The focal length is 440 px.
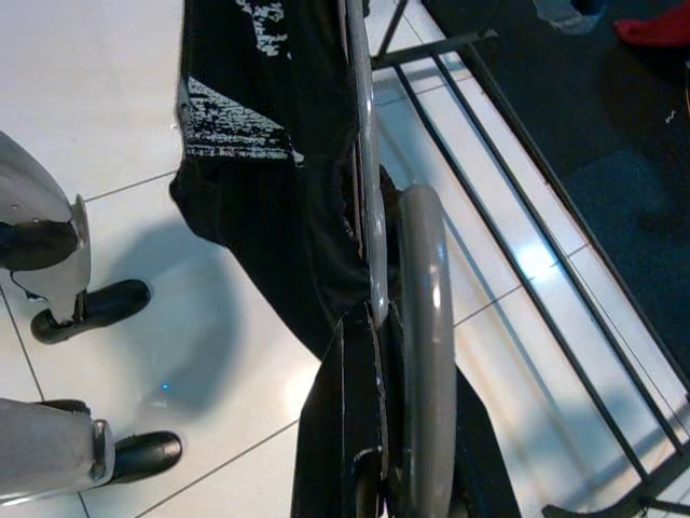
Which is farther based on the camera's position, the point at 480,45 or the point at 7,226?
the point at 480,45

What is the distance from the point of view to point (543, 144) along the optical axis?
1.080 m

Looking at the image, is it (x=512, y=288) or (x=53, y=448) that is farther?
(x=512, y=288)

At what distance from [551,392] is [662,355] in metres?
0.299

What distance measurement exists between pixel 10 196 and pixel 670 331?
1.220 m

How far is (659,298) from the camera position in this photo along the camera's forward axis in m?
1.008

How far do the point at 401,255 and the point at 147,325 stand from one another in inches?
30.13

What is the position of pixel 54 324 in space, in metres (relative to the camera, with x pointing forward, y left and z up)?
(0.667, 0.449, -0.111)

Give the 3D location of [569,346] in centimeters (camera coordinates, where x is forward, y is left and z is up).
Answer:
(92.4, -47.7, -20.2)

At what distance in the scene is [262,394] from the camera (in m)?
0.759

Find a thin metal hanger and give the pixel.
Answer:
(362, 161)

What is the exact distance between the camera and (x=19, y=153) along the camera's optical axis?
1.267 ft

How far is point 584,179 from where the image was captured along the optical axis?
3.503ft

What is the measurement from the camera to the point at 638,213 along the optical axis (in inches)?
42.05

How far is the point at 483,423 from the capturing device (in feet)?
0.239

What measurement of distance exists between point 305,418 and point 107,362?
752 mm

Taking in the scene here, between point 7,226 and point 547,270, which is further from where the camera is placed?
point 547,270

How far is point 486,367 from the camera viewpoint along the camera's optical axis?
877 mm
